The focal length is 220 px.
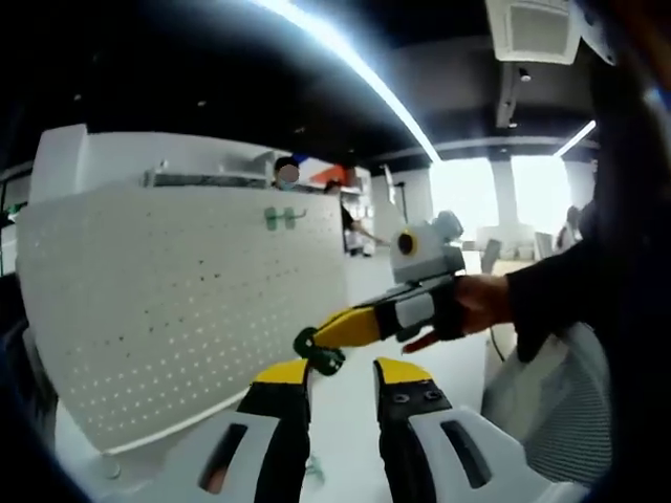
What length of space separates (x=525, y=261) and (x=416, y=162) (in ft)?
11.584

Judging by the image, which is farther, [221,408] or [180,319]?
[221,408]

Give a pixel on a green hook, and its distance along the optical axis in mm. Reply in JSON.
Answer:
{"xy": [318, 354], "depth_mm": 151}

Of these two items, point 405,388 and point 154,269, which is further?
point 154,269

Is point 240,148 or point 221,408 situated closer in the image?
point 221,408

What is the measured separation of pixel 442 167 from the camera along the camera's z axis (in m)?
4.539

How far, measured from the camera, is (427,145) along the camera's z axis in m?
3.724

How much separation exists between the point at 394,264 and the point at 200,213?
11.23 inches

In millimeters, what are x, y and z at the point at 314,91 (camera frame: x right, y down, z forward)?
(-327, -2165, 2338)

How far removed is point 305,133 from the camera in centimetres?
337.8

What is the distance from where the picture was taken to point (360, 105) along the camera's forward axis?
283.4 cm

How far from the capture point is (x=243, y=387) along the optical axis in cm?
33.3

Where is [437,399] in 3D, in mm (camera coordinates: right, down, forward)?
(33, 48, 58)

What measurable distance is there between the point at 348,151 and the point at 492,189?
3.369 metres

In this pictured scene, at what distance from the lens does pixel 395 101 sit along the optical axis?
2.194 meters

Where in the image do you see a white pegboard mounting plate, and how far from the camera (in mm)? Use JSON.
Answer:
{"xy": [178, 313], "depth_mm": 253}

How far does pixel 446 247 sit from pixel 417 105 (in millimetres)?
3785

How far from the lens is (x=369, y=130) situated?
143.46 inches

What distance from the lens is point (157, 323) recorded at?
0.223 metres
